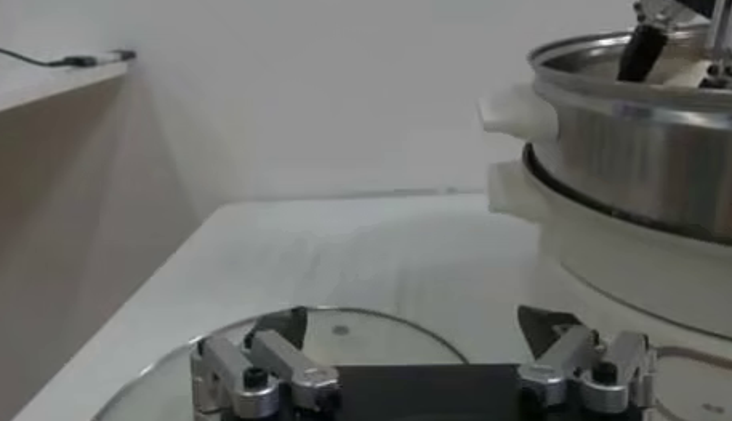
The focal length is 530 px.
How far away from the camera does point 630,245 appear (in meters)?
0.285

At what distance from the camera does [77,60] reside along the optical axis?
0.652 m

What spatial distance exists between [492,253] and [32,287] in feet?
2.444

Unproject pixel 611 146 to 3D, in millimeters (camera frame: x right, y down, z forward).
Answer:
(131, -34, 274)

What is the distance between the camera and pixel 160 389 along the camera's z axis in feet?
1.348

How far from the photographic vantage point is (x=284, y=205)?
728 millimetres

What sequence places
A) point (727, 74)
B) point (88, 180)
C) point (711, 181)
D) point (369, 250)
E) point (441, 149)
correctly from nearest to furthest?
point (711, 181), point (727, 74), point (369, 250), point (441, 149), point (88, 180)

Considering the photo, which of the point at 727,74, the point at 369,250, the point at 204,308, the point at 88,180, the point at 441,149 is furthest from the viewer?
the point at 88,180

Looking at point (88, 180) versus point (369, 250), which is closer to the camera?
point (369, 250)

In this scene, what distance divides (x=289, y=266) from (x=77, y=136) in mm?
409

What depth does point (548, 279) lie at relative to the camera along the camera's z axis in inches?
14.84

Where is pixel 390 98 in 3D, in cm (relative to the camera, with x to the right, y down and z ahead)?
(3.2, -14.6, 67.9)

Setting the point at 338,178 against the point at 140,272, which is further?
the point at 140,272

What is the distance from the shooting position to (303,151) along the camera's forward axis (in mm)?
723

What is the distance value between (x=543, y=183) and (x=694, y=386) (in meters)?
0.142

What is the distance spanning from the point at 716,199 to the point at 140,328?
0.465 metres

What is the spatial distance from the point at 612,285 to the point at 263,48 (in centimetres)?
52.7

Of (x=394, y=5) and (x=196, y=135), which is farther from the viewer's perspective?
(x=196, y=135)

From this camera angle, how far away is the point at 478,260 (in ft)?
1.788

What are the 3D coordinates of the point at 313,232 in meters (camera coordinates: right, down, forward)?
(-0.064, 0.027, 0.645)

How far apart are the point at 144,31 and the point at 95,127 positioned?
0.525ft

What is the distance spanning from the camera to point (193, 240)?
0.655 metres

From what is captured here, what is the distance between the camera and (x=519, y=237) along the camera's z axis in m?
0.579
